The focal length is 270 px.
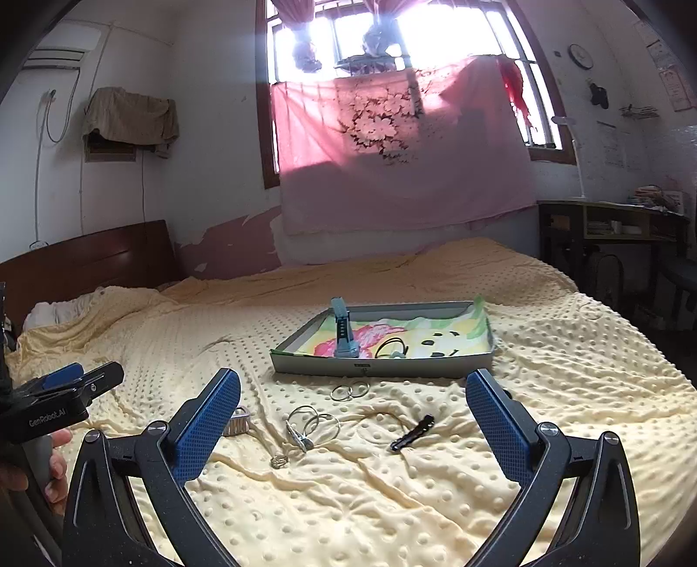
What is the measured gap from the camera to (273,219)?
1438 mm

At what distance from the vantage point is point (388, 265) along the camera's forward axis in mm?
1238

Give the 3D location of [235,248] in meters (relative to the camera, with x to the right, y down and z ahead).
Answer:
(-0.720, -0.288, 1.551)

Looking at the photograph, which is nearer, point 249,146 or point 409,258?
point 409,258

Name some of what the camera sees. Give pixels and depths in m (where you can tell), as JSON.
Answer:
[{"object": "black clip", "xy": [412, 432], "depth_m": 0.252}, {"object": "black ring", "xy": [390, 345]}, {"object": "dark desk", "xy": [610, 227]}, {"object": "blue-grey watch", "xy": [344, 334], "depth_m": 0.440}, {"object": "shallow grey box", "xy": [384, 367], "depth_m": 0.354}, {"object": "small ring", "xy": [279, 461]}]

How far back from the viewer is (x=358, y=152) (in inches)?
48.38

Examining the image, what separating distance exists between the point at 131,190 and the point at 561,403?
214.2 cm

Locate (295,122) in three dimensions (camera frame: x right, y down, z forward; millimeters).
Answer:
(-309, -963, 1256)

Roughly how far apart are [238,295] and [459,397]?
3.877ft

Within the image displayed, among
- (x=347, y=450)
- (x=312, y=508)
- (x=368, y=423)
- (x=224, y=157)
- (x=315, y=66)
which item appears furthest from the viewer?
(x=224, y=157)

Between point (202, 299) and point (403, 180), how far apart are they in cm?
120.1

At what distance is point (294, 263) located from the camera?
148.8cm

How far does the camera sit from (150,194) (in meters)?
1.392

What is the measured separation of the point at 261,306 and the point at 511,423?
0.864 m

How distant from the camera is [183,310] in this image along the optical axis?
84.3cm

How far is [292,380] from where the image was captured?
394mm

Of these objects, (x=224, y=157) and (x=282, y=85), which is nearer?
(x=282, y=85)

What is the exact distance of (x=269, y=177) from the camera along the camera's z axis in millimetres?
1368
